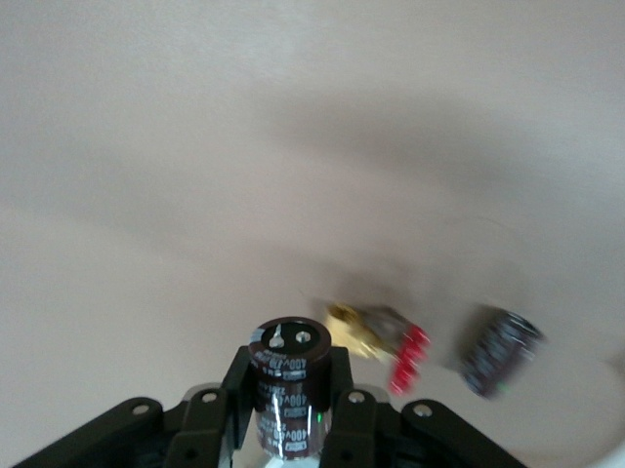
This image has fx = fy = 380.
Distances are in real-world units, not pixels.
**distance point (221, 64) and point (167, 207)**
10.5 centimeters.

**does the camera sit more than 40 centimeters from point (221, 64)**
No.

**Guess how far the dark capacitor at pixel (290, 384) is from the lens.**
12.7 centimeters.

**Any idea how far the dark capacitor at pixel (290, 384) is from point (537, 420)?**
29.4 centimeters.

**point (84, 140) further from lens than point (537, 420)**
No.

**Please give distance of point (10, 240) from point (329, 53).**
27.6 centimeters.

